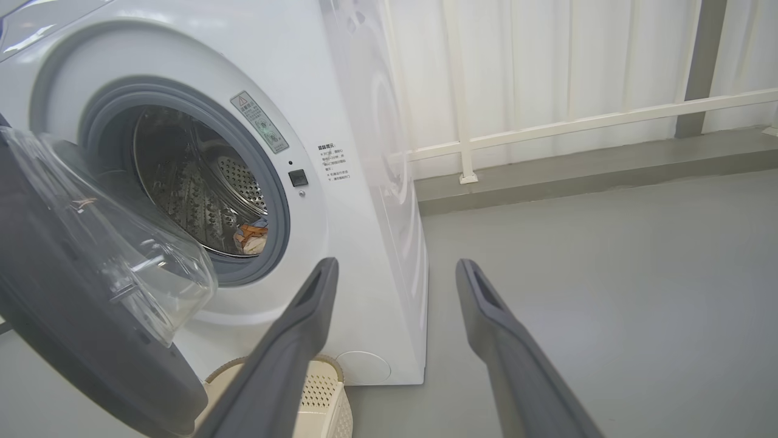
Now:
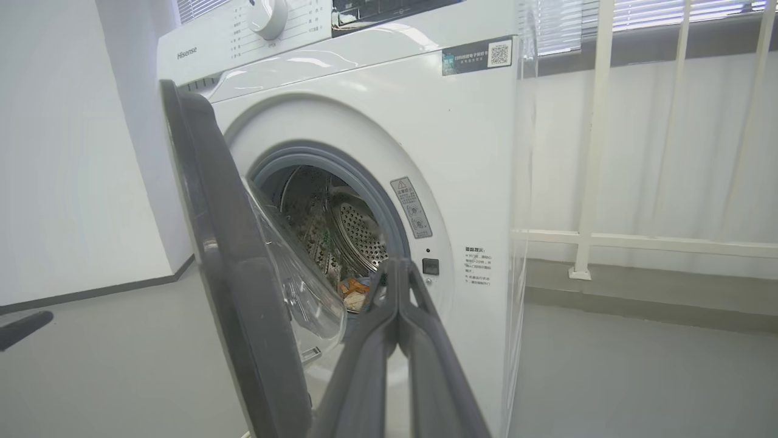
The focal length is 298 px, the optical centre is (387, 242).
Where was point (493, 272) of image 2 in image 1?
[349, 163]
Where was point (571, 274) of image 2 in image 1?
[461, 180]
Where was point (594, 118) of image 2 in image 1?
[450, 26]
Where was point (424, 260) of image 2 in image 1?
[290, 174]
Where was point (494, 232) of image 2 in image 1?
[337, 124]
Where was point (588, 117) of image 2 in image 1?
[445, 27]
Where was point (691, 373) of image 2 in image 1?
[561, 232]
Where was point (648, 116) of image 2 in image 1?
[495, 17]
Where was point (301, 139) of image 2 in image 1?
[123, 76]
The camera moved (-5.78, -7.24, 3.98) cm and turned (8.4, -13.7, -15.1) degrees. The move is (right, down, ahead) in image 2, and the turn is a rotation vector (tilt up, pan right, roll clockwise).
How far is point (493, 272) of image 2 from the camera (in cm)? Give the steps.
Match in image 1: (349, 163)
Lens distortion: small
With the camera's turn undone = (349, 163) rotated by (-8.4, 13.7, 15.1) degrees = (436, 210)
Disparity in y = 210 − 272 = -62 px
Pixels from centre = 210 − 242 = -32 px
Depth = (focal length × move down − pixels from centre × move ahead) / disparity = (298 × (-7.24) − (-32) × 3.98) / (-62) = (-2157.52 − (-127.36)) / (-62) = -2030.16 / (-62) = 32.7 cm
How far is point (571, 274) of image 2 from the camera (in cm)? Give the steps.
Match in image 1: (461, 180)
Lens distortion: small
With the camera's turn undone = (461, 180) rotated by (-8.4, 13.7, 15.1) degrees = (550, 253)
Disparity in x = 550 − 571 = -21 px
Pixels from centre = 550 − 387 = 163 px
Depth = (focal length × move right − pixels from centre × move ahead) / disparity = (298 × (-5.78) − 163 × 3.98) / (-21) = (-1722.44 − 648.74) / (-21) = -2371.18 / (-21) = 112.9 cm
